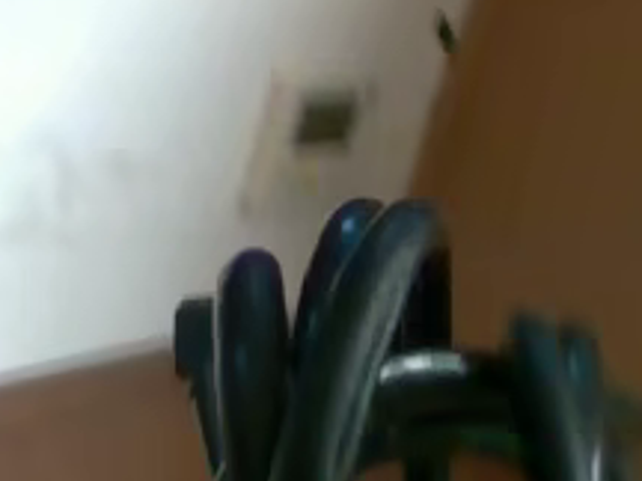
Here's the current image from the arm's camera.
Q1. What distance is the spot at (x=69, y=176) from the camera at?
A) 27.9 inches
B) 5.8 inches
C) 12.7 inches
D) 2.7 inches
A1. A

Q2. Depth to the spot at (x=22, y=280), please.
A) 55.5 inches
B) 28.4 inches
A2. B

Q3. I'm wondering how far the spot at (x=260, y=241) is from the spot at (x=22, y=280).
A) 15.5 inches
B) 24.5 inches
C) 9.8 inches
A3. C

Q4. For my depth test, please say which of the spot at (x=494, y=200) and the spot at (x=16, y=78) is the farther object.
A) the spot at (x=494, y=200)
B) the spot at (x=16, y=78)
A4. A

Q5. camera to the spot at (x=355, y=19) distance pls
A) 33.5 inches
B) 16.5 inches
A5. A

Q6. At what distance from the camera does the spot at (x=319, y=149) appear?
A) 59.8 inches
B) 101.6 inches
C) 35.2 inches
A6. C

